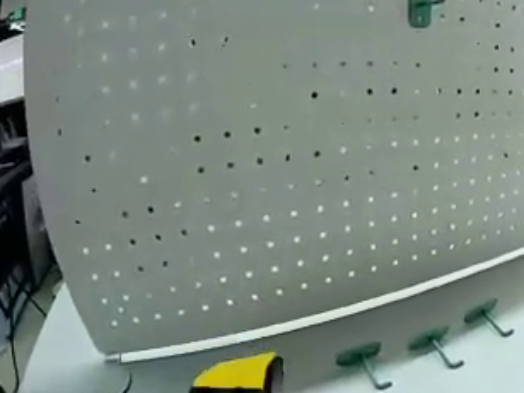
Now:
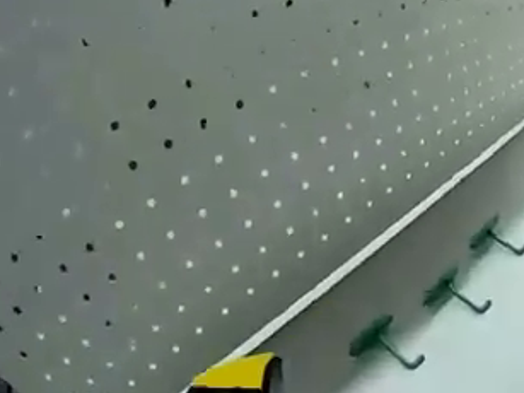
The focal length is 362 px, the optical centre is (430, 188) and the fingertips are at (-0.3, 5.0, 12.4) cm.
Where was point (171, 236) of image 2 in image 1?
[238, 224]
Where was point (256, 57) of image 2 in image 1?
[336, 124]
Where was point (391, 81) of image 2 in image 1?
[437, 170]
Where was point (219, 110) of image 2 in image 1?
[300, 152]
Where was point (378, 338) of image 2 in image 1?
[362, 359]
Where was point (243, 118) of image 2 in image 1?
[315, 164]
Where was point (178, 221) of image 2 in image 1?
[246, 216]
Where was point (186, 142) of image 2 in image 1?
[269, 165]
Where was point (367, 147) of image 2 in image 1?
[405, 217]
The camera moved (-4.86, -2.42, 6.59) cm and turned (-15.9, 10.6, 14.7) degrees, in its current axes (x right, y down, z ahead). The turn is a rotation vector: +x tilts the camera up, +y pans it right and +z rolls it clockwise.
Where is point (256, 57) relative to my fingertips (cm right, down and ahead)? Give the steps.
In image 1: (336, 124)
Lens distortion: too large to triangulate
Depth by eye ≈ 19.6 cm
Right of the camera ≈ -10.8 cm
Down from the camera ≈ -8.2 cm
From the fingertips = (right, down, depth) − fingertips = (-10.8, -8.2, 19.6) − (-0.3, 5.0, 12.4) = (-10.5, -13.2, 7.2) cm
Would the fingertips close on that exact spot? no
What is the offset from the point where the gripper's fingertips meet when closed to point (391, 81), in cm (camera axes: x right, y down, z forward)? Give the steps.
In image 1: (437, 170)
Lens distortion: small
With the camera's turn undone = (437, 170) rotated by (15.9, -10.6, -14.7) degrees = (350, 73)
Disparity in x = 350 − 391 = -41 px
Pixels from centre = 350 − 430 = -80 px
Depth = (focal length × move right − pixels from centre × move ahead) / disparity = (362 × (-4.86) − (-80) × 6.59) / (-41) = (-1759.32 − (-527.2)) / (-41) = -1232.12 / (-41) = 30.1 cm
Right of the camera ≈ -3.3 cm
Down from the camera ≈ -9.2 cm
From the fingertips = (right, down, depth) − fingertips = (-3.3, -9.2, 30.1) − (-0.3, 5.0, 12.4) = (-3.0, -14.2, 17.7) cm
Would the fingertips close on that exact spot? no
